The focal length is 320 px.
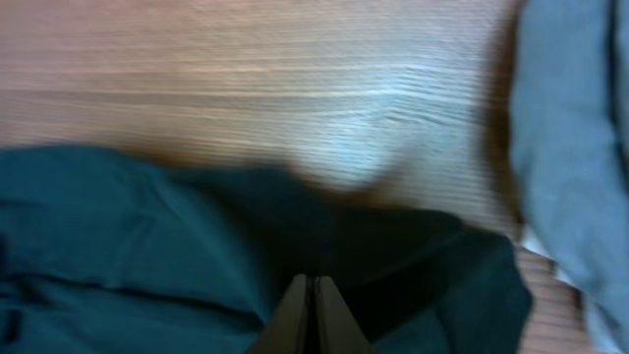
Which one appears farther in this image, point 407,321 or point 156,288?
point 156,288

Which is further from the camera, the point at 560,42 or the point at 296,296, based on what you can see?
the point at 560,42

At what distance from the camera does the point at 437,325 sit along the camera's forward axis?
0.796 ft

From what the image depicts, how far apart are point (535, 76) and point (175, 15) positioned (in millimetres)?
288

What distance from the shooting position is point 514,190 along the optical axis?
233mm

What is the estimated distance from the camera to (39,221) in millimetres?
351

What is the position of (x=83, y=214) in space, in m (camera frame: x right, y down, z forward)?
(-0.242, 0.041, 0.334)

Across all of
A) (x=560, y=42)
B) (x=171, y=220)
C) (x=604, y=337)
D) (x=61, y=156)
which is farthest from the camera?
(x=61, y=156)

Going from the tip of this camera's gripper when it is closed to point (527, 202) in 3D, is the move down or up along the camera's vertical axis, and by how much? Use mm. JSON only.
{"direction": "up", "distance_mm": 20}

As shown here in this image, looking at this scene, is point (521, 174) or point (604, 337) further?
point (604, 337)

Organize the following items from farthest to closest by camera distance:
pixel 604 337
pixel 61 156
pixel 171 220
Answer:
pixel 61 156 > pixel 171 220 > pixel 604 337

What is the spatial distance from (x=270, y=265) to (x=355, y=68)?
180mm

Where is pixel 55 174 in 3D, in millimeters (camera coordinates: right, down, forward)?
(-273, -1, 336)

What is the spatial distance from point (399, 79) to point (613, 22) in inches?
4.91

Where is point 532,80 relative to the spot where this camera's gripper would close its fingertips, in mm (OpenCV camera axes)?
(113, -84, 67)

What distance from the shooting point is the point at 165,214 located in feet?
1.010

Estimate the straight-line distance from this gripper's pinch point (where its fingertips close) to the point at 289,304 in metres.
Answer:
0.025

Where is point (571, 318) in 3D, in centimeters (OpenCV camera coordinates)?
(19.0, 10.4, 23.1)

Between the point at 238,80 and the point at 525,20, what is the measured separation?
211 mm

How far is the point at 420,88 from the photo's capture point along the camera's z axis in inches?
9.55

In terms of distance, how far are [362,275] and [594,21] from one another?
21.1 centimetres

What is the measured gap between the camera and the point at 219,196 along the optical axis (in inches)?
11.38

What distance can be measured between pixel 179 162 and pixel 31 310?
0.258 metres

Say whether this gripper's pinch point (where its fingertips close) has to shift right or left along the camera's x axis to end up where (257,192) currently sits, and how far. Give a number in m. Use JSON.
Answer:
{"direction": "left", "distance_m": 0.047}

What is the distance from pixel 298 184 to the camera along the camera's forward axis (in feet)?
0.900

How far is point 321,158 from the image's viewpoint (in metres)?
0.267

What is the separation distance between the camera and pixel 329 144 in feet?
0.868
